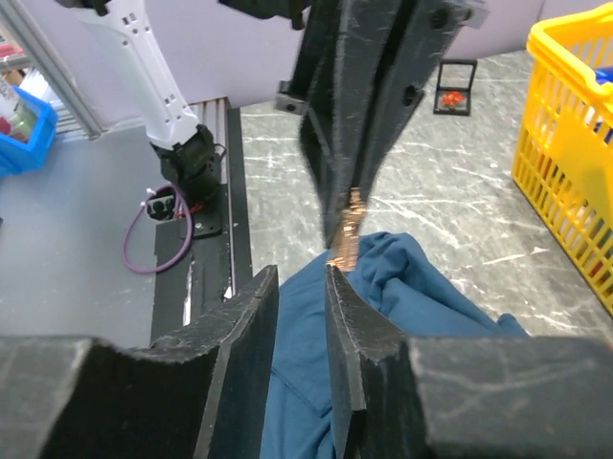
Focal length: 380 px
The camera is separated from the blue cloth garment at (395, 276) by 19 inches.
Lining my fingers up with the blue cloth garment takes a sideways move of 4 inches right.
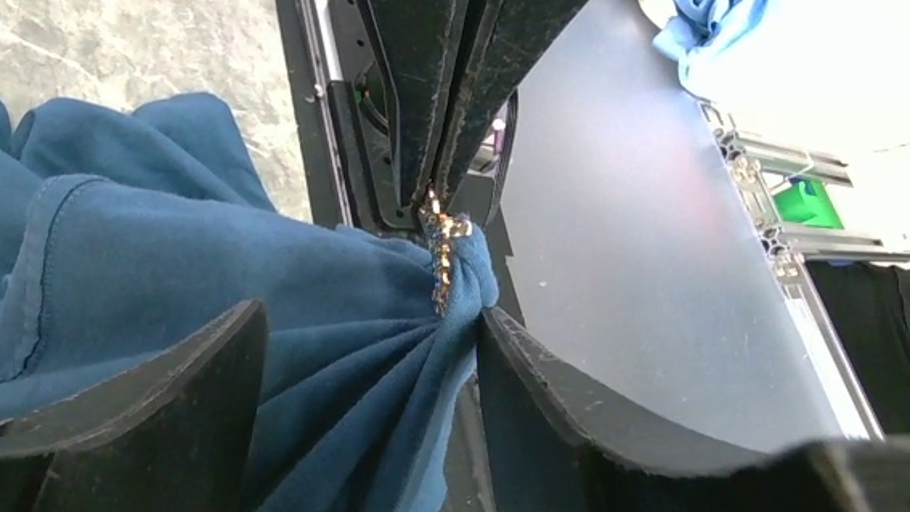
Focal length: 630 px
The camera is separated from the blue cloth at (60, 247) by 6 inches.
Lining my fingers up with the blue cloth at (60, 247) takes a sideways move of 3 inches left.
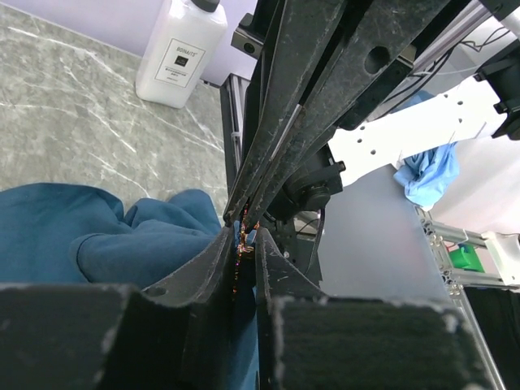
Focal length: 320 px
The camera is separated from the white bottle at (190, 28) by 15 inches.
Lining my fingers up with the white bottle takes a sideways move of 3 inches left.
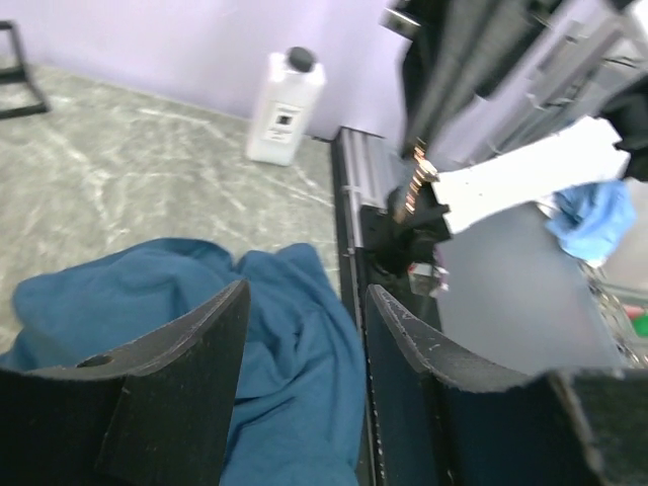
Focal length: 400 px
The camera is separated from the white bottle by 21 inches.
